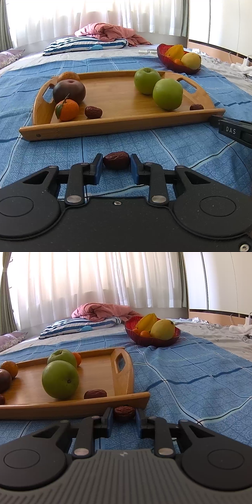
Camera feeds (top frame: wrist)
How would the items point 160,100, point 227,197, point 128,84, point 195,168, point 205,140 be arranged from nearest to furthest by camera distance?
point 227,197 → point 195,168 → point 205,140 → point 160,100 → point 128,84

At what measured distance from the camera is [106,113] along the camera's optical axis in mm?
251

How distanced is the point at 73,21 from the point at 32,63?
0.923 m

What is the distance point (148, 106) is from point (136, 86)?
0.058m

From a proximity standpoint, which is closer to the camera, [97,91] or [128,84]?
[97,91]

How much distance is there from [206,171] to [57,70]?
1.858 feet

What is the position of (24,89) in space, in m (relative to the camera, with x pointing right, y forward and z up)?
(-0.302, 0.345, 0.108)

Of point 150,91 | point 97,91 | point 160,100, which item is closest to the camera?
point 160,100

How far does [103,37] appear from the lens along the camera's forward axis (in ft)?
3.266

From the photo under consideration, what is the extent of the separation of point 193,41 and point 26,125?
1.853 metres

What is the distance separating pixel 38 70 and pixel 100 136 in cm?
52.7

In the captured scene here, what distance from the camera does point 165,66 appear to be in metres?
0.568

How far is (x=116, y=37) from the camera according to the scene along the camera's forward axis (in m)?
1.030

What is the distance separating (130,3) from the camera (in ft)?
4.063

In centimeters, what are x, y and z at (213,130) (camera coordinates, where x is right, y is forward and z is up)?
(15.9, 22.9, -1.0)

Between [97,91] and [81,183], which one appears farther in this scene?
[97,91]

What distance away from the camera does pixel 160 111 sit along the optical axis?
26.2 cm

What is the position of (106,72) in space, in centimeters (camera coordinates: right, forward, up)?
(-5.4, 39.8, 15.4)

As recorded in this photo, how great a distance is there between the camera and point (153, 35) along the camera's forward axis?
1543 mm

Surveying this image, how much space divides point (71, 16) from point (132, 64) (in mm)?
1311

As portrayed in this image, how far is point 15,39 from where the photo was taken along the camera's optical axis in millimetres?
1079

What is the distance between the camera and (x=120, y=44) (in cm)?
103.2

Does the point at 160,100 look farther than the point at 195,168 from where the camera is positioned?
Yes
